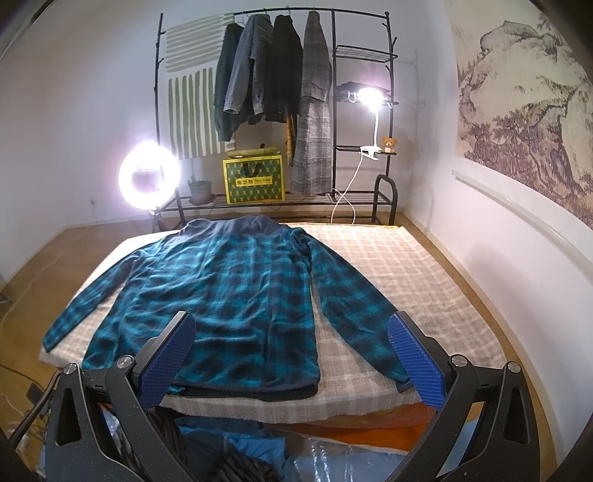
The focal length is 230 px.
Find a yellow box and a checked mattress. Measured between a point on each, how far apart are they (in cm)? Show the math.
Yellow box: at (254, 180), depth ≈ 118.2 cm
Checked mattress: at (393, 267), depth ≈ 58.9 cm
Offset in the image plane ≈ 64.5 cm
Depth offset = 118.2 - 58.9 = 59.3 cm
Total distance = √(offset in the image plane² + depth offset²) = √(64.5² + 59.3²) = 87.6 cm
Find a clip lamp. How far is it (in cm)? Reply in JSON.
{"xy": [369, 98], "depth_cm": 83.2}
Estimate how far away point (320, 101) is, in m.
0.871
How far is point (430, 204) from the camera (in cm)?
136.7
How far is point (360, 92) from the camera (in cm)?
83.1
